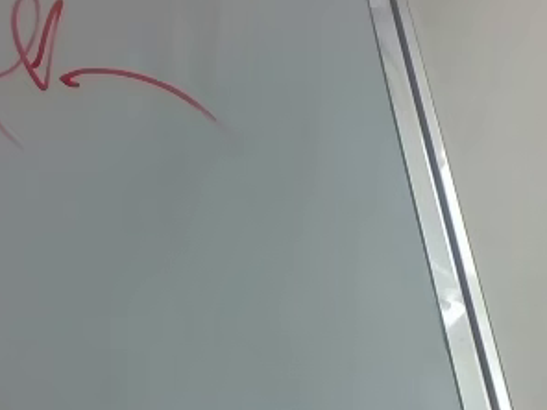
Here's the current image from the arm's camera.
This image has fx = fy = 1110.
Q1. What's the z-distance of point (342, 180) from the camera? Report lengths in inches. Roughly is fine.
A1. approx. 19 inches

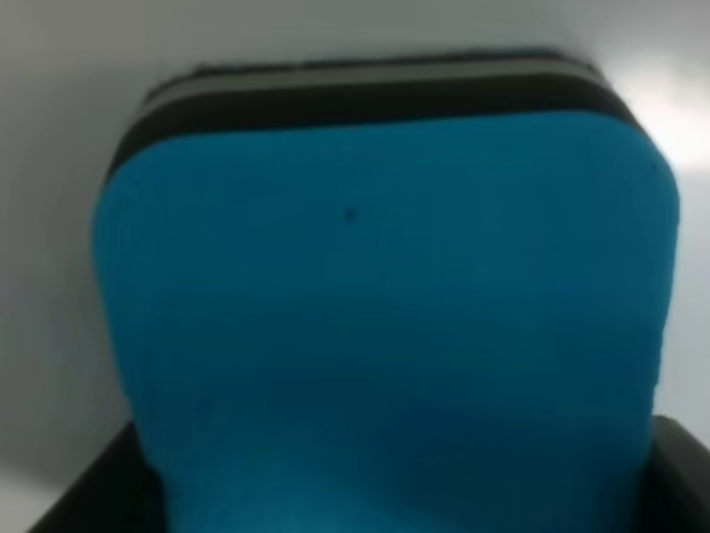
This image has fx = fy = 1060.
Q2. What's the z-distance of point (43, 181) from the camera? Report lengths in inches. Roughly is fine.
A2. approx. 5 inches

